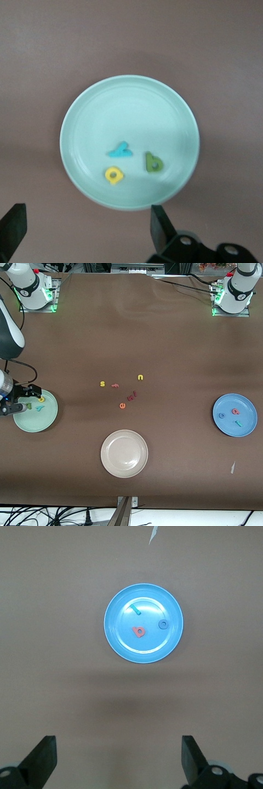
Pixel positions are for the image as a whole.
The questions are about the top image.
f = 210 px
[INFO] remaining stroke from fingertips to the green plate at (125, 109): 16.1 cm
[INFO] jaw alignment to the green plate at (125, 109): Right: 4.3 cm, then up: 7.5 cm
